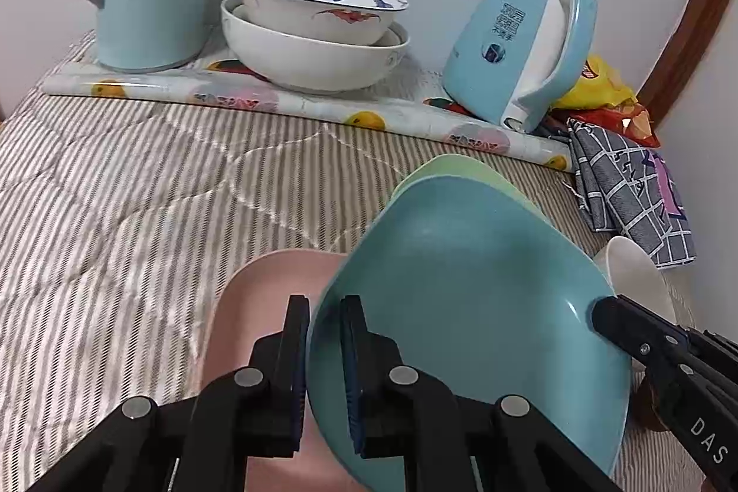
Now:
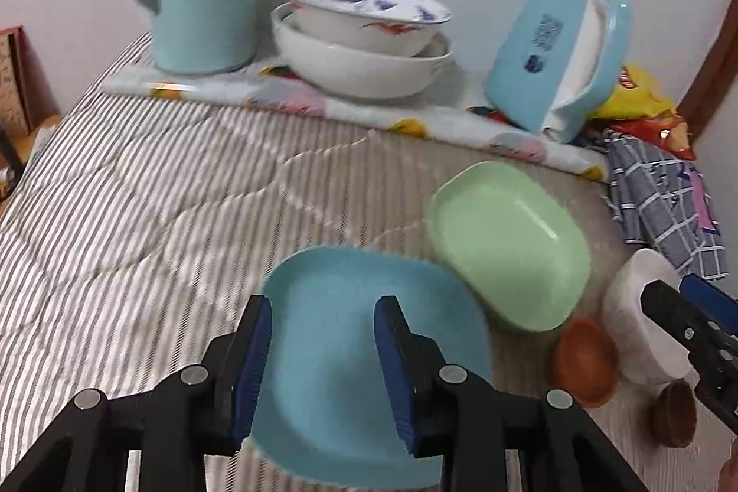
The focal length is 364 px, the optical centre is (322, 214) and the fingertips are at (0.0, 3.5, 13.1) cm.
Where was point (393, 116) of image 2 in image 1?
[348, 109]
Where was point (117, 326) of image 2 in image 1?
[62, 348]
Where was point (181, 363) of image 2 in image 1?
[133, 386]
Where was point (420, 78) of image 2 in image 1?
[376, 69]
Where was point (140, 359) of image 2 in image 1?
[89, 384]
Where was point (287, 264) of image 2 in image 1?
[245, 271]
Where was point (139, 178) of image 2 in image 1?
[80, 182]
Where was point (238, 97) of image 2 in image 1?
[184, 93]
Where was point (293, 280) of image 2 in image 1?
[250, 287]
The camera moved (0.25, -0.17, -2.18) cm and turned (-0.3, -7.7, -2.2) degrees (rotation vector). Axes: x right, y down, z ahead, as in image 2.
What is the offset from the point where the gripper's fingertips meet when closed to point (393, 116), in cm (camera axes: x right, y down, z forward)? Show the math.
Match in image 1: (348, 109)
Lens distortion: too large to triangulate
Depth ~ 33.9 cm
Right of the camera ~ 6.9 cm
Down from the camera ~ -9.5 cm
Offset = (right, down, depth) - fingertips = (6.9, -9.5, 33.9) - (0.0, 3.5, 13.1) = (6.9, -13.0, 20.8) cm
Would closing now pinch that exact spot? no
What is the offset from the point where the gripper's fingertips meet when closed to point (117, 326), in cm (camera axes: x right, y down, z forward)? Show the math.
Match in image 1: (62, 348)
Lens distortion: too large to triangulate
Depth ~ 20.3 cm
Right of the camera ~ -13.4 cm
Down from the camera ~ 7.4 cm
Offset = (right, down, depth) - fingertips = (-13.4, 7.4, 20.3) - (0.0, 3.5, 13.1) = (-13.4, 3.9, 7.2) cm
Would closing now pinch that exact spot? no
